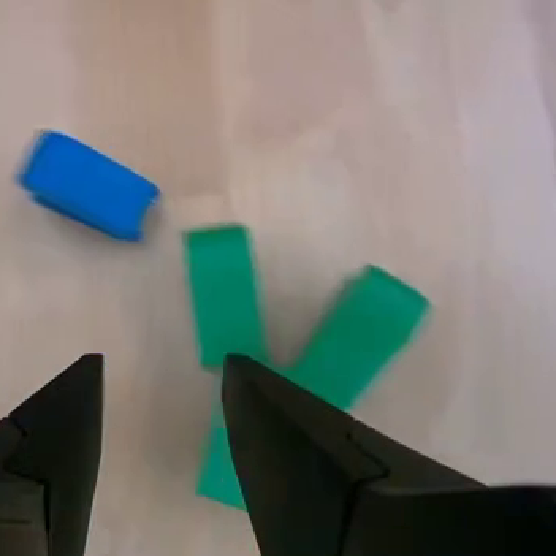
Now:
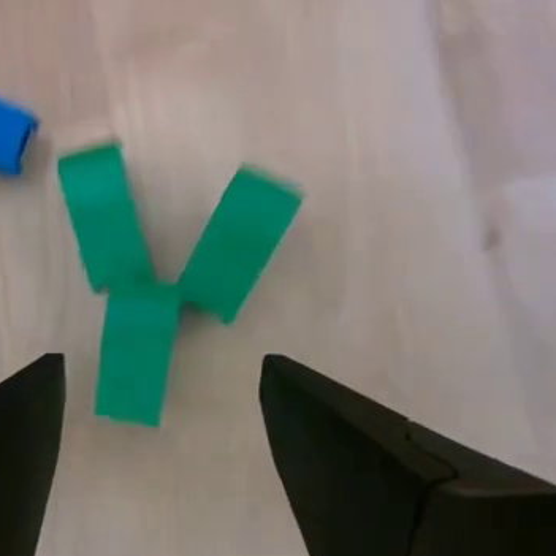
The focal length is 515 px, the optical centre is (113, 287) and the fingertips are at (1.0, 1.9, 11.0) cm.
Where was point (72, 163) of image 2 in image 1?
[200, 243]
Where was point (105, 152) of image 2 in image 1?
[231, 233]
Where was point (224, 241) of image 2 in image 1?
[343, 334]
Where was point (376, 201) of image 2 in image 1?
[492, 311]
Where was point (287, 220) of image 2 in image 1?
[415, 320]
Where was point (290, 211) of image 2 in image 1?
[419, 311]
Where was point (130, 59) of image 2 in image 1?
[252, 143]
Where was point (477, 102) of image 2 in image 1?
out of view
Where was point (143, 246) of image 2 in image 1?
[259, 330]
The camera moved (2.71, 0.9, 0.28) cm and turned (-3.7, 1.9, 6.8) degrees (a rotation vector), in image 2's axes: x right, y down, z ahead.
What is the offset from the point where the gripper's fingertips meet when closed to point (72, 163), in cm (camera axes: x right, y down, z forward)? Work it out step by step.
Same point in image 1: (200, 243)
Lens distortion: small
Corrected for the turn = (200, 243) rotated by (3.7, -1.9, -6.8) degrees = (175, 201)
Parallax in x = 175 - 72 = 103 px
Pixels from centre = 175 - 113 = 62 px
Depth = (focal length × move right - pixels from centre × move ahead) / parallax = (515 × 2.71 - 62 × 0.28) / 103 = (1395.65 - 17.36) / 103 = 1378.29 / 103 = 13.4 cm
Right of the camera = (x - centre x) × depth / focal length = (72 - 113) × 13.4 / 515 = -1.1 cm
Down from the camera = (y - centre y) × depth / focal length = (163 - 287) × 13.4 / 515 = -3.2 cm
Offset = (right, down, depth) - fingertips = (-1.1, -3.2, 13.4) - (1.0, 1.9, 11.0) = (-2.1, -5.1, 2.4) cm
If I closed now, would that point be between the fingertips? no
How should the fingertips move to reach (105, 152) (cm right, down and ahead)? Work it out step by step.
Same point in image 1: (231, 233)
Lens distortion: small
Corrected for the turn = (231, 233) rotated by (3.7, -1.9, -6.8) degrees = (205, 187)
Parallax in x = 205 - 105 = 100 px
Pixels from centre = 205 - 113 = 92 px
Depth = (focal length × move right - pixels from centre × move ahead) / parallax = (515 × 2.71 - 92 × 0.28) / 100 = (1395.65 - 25.76) / 100 = 1369.89 / 100 = 13.7 cm
Right of the camera = (x - centre x) × depth / focal length = (105 - 113) × 13.7 / 515 = -0.2 cm
Down from the camera = (y - centre y) × depth / focal length = (152 - 287) × 13.7 / 515 = -3.6 cm
Offset = (right, down, depth) - fingertips = (-0.2, -3.6, 13.7) - (1.0, 1.9, 11.0) = (-1.2, -5.5, 2.7) cm
If I closed now, would that point be between the fingertips? no
